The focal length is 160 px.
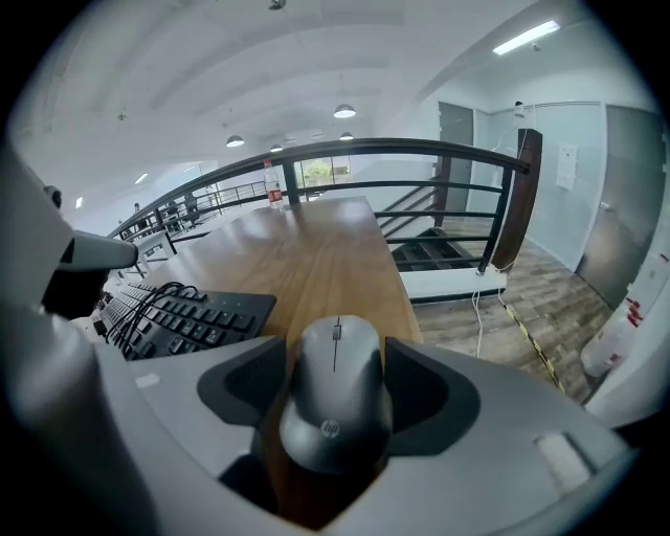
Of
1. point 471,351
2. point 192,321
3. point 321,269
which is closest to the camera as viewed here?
point 192,321

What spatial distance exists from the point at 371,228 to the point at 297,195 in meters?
0.669

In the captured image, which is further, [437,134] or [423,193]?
[437,134]

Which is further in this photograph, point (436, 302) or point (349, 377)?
point (436, 302)

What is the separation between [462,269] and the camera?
1.182 m

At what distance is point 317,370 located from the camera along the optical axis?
77mm

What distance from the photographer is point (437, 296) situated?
40.05 inches

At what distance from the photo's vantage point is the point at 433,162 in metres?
1.827

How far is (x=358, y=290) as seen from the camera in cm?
17.9

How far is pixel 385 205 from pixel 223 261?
2199 mm

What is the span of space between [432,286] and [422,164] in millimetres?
1803

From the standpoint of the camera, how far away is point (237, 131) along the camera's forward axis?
159.07 inches

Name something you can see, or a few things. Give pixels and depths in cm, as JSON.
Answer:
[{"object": "mouse", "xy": [335, 403], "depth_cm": 6.2}]

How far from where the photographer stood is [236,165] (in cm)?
74.4

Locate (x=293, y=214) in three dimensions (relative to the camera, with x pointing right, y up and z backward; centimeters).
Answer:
(-15.4, 18.4, -55.7)

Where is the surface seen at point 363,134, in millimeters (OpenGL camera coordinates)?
(1123, 5164, -5220)

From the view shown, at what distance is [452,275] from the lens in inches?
44.77

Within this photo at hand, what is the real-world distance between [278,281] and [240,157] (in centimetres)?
714.8
